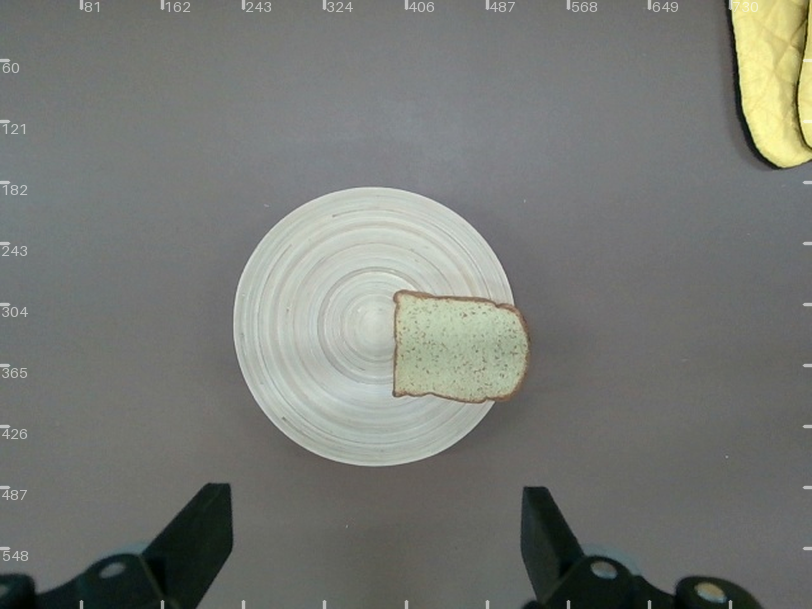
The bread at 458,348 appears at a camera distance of 512 millimetres.
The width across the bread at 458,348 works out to 141 millimetres.
